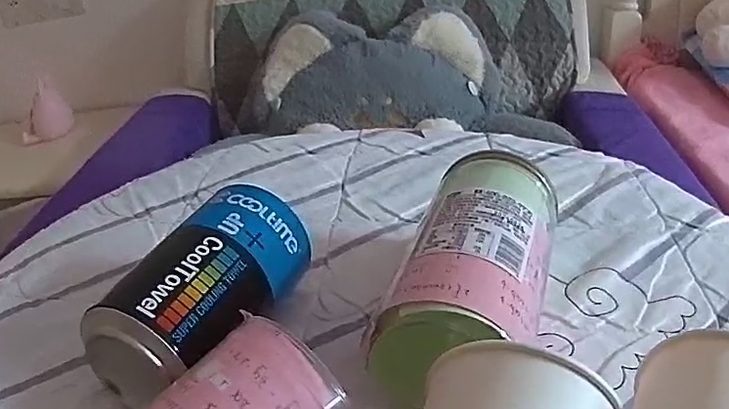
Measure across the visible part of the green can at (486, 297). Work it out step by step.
Physical span ≈ 6.1 cm
Edge pixels: (406, 256), (538, 323)
Span in the image = √((538 - 406)² + (323 - 256)²) = 148 px
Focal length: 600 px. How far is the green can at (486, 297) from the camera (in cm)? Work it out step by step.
Distance = focal length · physical span / span in the image = 600 · 6.1 / 148 = 24.7 cm
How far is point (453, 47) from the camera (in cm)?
93.7
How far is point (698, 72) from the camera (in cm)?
104.0
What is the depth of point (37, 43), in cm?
125.9
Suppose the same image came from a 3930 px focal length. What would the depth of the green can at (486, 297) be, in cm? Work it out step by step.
Distance = focal length · physical span / span in the image = 3930 · 6.1 / 148 = 162.0 cm
